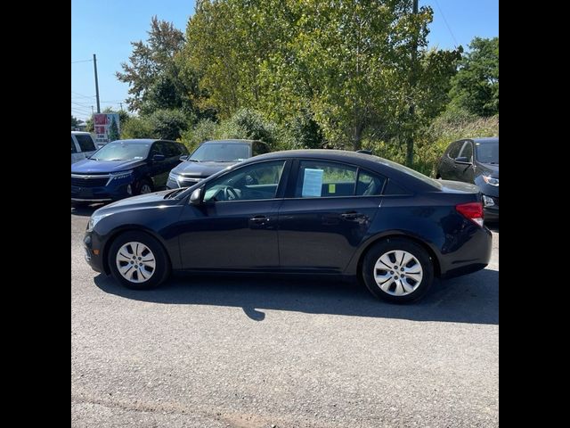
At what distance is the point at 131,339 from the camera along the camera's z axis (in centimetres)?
404

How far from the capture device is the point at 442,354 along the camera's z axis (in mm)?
3729

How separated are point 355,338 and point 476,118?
97.4 ft

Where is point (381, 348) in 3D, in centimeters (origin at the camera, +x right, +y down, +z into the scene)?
(77, 107, 384)

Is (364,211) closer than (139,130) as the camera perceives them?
Yes

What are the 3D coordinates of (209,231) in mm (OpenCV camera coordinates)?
(-802, 185, 5105)

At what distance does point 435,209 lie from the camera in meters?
4.80

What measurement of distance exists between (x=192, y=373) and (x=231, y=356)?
356mm

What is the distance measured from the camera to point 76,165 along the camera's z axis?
1090cm

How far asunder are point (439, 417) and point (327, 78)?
11.7 meters

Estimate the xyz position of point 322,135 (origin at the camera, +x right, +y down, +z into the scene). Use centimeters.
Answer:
(137, -285, 1733)

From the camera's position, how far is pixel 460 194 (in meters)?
4.89

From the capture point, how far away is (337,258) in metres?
4.90

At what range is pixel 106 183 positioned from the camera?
10258 millimetres

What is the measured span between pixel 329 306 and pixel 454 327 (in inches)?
46.8

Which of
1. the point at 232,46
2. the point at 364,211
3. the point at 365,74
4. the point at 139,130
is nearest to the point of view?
the point at 364,211

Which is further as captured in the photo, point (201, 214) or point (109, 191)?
point (109, 191)

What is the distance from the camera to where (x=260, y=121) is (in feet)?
62.4

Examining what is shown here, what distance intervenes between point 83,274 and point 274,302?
2637mm

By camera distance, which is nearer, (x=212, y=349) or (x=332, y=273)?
(x=212, y=349)

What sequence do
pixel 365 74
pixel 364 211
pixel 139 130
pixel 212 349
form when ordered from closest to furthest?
pixel 212 349 < pixel 364 211 < pixel 365 74 < pixel 139 130

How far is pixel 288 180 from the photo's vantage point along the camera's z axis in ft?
16.9

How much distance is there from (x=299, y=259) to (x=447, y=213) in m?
1.56
